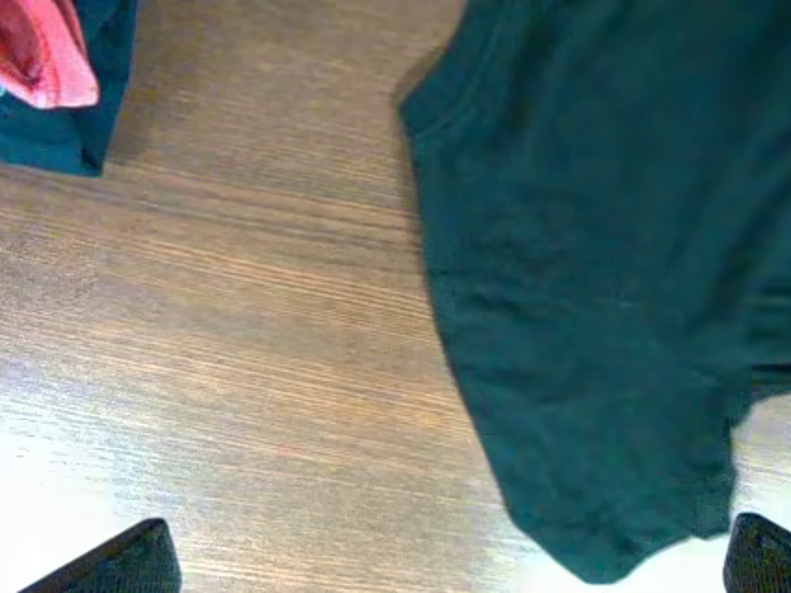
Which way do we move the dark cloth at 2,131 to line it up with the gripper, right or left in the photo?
right

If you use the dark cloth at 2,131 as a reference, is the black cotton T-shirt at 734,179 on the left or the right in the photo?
right

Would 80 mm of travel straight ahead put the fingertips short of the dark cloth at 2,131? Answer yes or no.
yes

